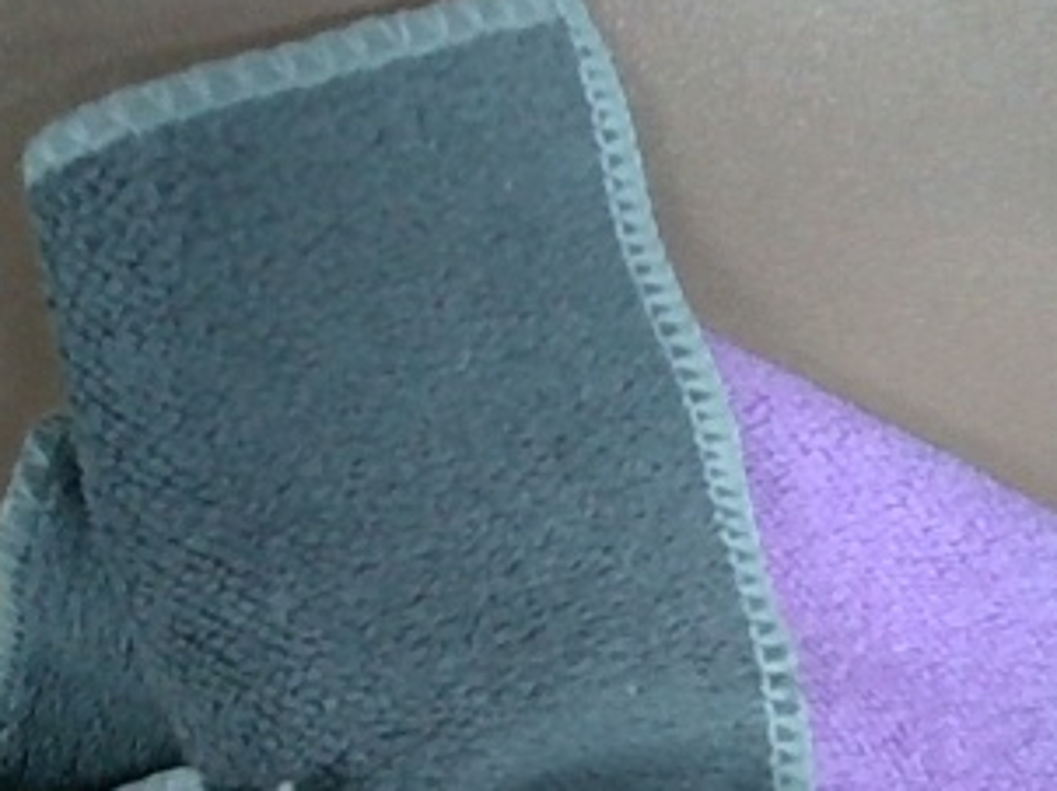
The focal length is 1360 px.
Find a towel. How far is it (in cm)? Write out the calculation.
Position in the image: (390, 642)
Endpoints: (11, 484), (766, 573)
Apparent size = √((766 − 11)² + (573 − 484)²) = 760 px
True size ≈ 8.7 cm
Depth = focal length × true size ÷ apparent size = 1360 × 8.7 ÷ 760 = 15.6 cm
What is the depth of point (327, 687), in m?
0.142
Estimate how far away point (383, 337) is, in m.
0.144
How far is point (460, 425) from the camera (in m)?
0.145
